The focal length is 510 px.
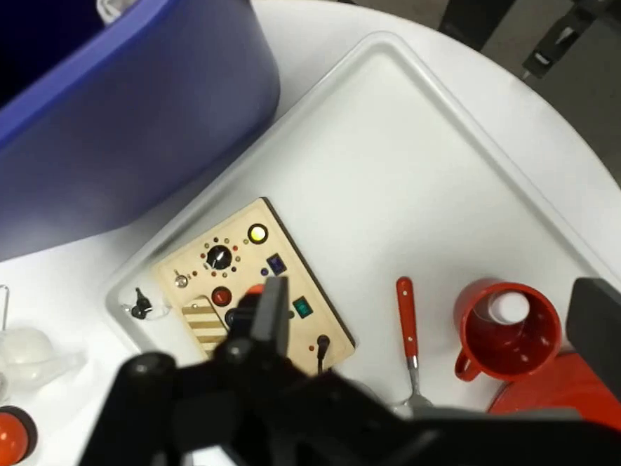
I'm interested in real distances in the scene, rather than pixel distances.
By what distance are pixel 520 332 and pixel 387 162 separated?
0.23 meters

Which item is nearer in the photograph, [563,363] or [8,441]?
[563,363]

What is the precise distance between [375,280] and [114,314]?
12.34 inches

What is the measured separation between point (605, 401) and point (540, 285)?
138 mm

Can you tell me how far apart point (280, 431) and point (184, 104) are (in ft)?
0.92

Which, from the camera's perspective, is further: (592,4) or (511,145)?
(511,145)

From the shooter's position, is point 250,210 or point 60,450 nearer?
point 250,210

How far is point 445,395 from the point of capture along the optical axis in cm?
57.9

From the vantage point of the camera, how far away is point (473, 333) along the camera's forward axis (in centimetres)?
53.9

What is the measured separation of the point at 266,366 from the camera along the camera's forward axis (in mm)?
108

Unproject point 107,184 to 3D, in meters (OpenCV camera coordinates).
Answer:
(-0.151, -0.036, 0.390)

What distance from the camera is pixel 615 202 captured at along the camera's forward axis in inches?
21.05

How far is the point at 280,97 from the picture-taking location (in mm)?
600

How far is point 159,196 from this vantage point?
572 millimetres

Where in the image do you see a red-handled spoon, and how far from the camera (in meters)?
(408,319), 0.570 meters

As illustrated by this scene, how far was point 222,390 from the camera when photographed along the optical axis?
11.0cm

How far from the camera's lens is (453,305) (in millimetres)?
571

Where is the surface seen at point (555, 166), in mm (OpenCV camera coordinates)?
(263, -71, 544)
